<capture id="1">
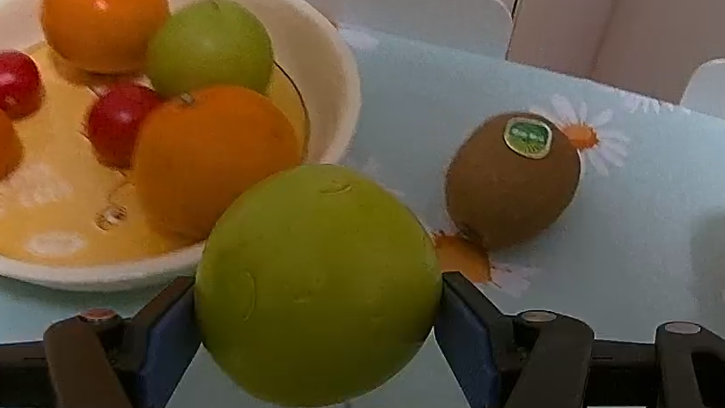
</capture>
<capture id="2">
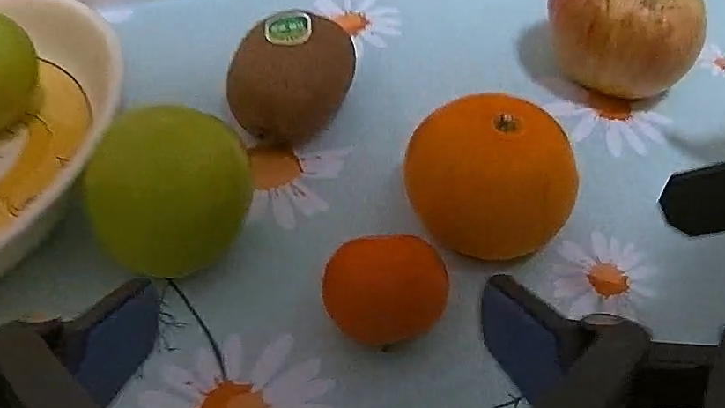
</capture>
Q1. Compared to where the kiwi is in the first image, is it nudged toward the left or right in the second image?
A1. left

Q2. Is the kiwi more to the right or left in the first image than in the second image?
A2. right

